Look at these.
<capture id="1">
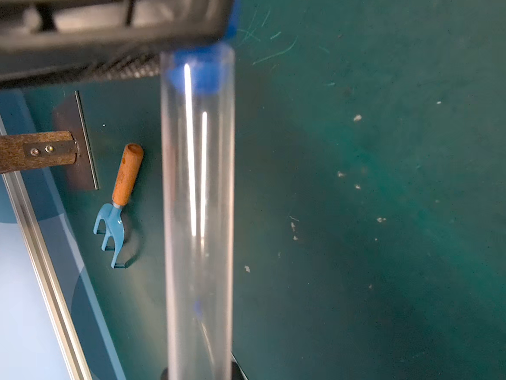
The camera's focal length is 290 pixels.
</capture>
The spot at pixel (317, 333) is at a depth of 22 cm.
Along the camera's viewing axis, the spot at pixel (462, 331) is 17 cm out.
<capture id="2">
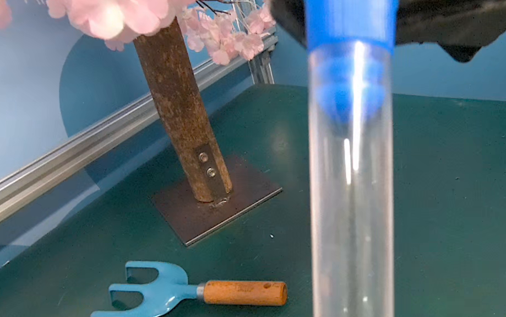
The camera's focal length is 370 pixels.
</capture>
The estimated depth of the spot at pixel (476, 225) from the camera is 35 cm.
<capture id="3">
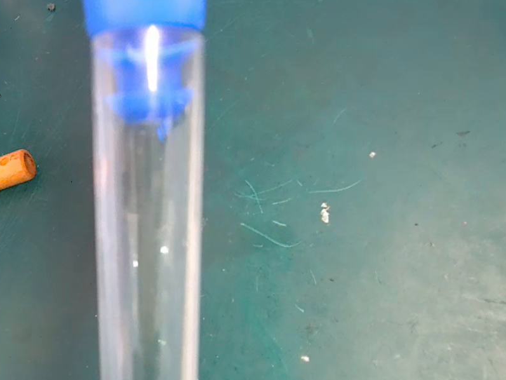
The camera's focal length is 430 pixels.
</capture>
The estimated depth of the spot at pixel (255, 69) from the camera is 31 cm.
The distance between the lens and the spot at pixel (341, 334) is 23 cm.
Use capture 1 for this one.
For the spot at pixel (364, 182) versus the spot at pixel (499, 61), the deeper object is the spot at pixel (364, 182).
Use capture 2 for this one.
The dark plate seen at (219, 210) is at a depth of 47 cm.
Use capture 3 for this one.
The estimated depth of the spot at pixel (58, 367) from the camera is 24 cm.
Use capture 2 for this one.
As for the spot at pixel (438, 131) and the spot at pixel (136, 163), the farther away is the spot at pixel (136, 163).
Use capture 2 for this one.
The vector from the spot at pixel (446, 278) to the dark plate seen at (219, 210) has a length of 28 cm.
